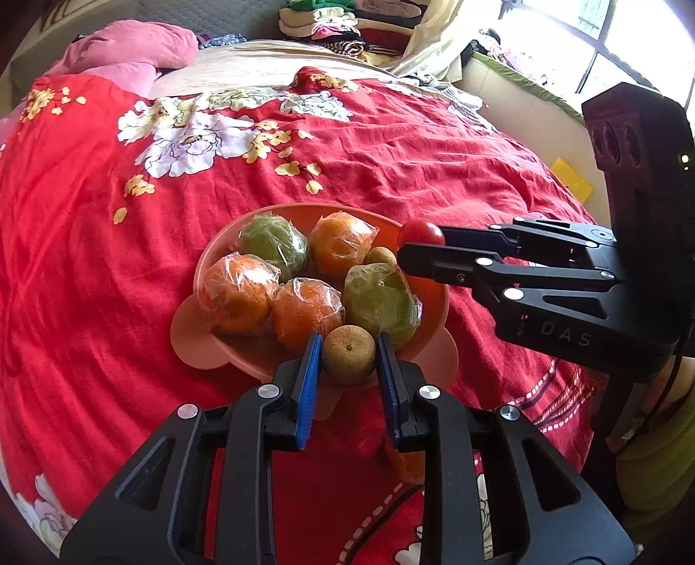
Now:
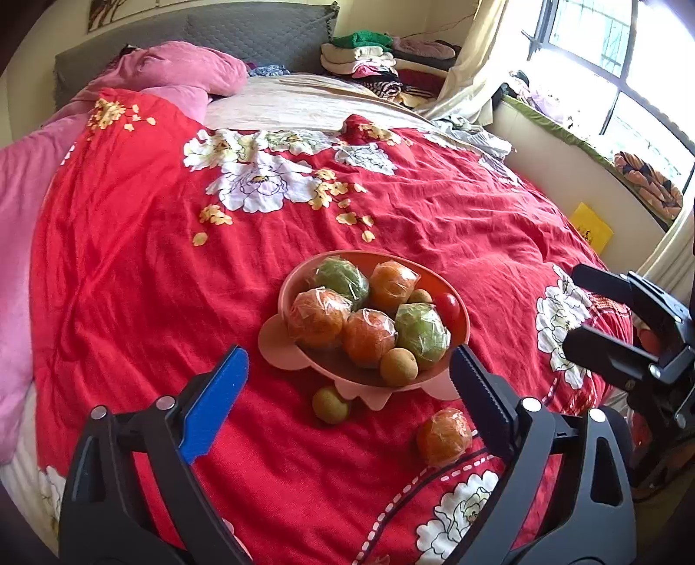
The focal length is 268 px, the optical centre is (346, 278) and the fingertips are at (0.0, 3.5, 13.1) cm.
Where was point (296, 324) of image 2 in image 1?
[207, 307]
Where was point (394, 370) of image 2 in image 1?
[339, 360]
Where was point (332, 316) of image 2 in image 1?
[250, 292]
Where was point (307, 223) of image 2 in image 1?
[240, 179]
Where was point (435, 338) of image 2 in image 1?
[399, 311]
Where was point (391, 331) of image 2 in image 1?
[335, 307]
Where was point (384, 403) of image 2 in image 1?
[332, 409]
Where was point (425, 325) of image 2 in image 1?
[384, 293]
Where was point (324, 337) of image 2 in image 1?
[245, 320]
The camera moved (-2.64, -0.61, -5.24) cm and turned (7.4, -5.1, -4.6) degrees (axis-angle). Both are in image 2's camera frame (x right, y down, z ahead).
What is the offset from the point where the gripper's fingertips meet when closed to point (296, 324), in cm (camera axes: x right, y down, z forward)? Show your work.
Same point in image 1: (207, 307)
Lens distortion: too large to triangulate
Depth ≈ 17.6 cm
Right of the camera = (x − centre x) × depth ÷ focal length = (296 − 346) × 17.6 ÷ 268 = -3.3 cm
Down from the camera = (y − centre y) × depth ÷ focal length = (324 − 278) × 17.6 ÷ 268 = 3.0 cm
Offset = (right, down, depth) − fingertips = (-3.3, 3.0, 17.6) − (0.0, 3.5, 13.1) = (-3.3, -0.5, 4.5) cm
If I closed now, would that point be between the fingertips? no
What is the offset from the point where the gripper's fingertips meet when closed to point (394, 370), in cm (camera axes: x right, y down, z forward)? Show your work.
Same point in image 1: (339, 360)
Lens distortion: small
Corrected for the turn = (339, 360) rotated by (-7.4, 5.1, 4.6) degrees = (355, 400)
Shift in x = 355 − 394 = -39 px
Pixels from centre = 355 − 346 = 9 px
Depth = (focal length × move right − pixels from centre × move ahead) ÷ shift = (268 × (-2.64) − 9 × (-5.24)) ÷ (-39) = (-707.52 − (-47.16)) ÷ (-39) = -660.36 ÷ (-39) = 16.9 cm
Right of the camera ≈ 3.1 cm
Down from the camera ≈ 6.1 cm
Offset = (right, down, depth) − fingertips = (3.1, 6.1, 16.9) − (0.0, 3.5, 13.1) = (3.1, 2.6, 3.8) cm
If I closed now, would that point be between the fingertips? no
